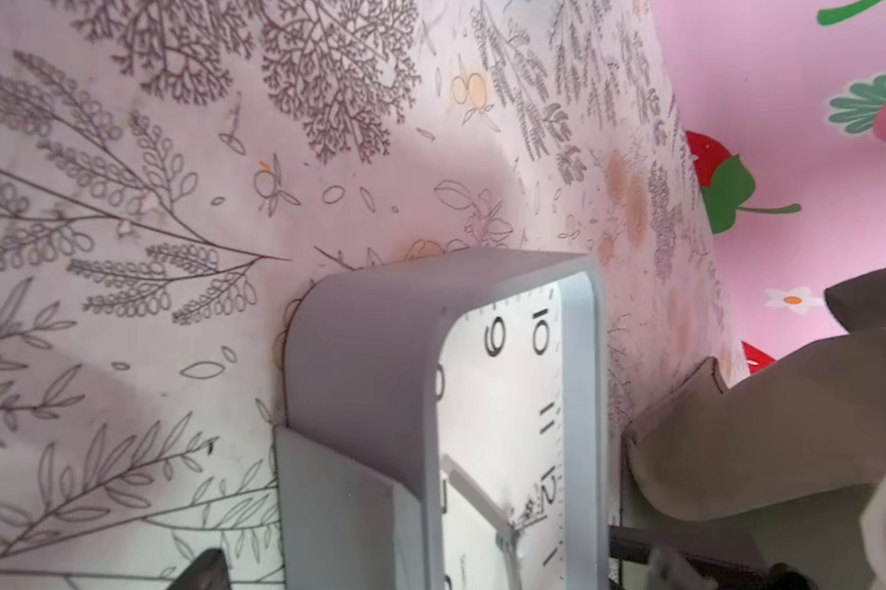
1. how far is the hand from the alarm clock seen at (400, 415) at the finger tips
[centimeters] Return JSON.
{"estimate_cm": 2.6}
